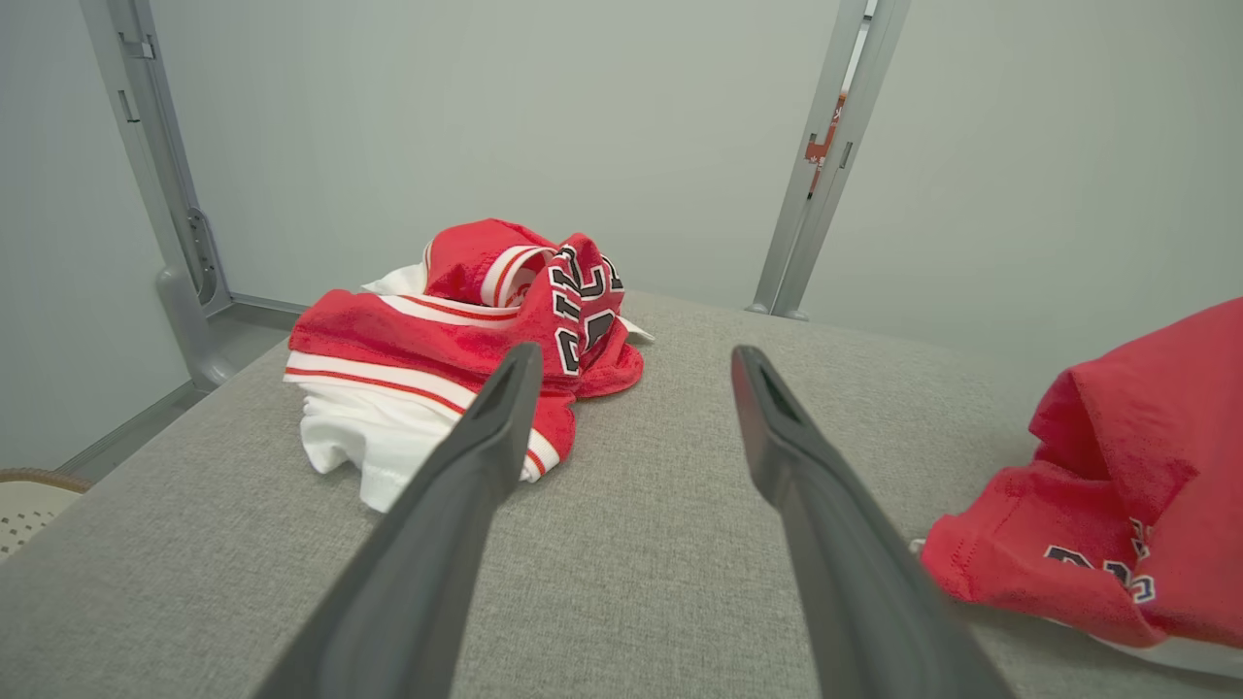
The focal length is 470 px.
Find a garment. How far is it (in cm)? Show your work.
Location: (399, 348)
Endpoints: (305, 403), (617, 321)
Apparent size = √((617 − 305)² + (403 − 321)²) = 323 px
Real size ≈ 18.4 cm
Depth = focal length × real size / apparent size = 470 × 18.4 / 323 = 26.8 cm
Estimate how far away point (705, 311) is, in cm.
44.3
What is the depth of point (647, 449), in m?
0.271
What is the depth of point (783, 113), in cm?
62.8
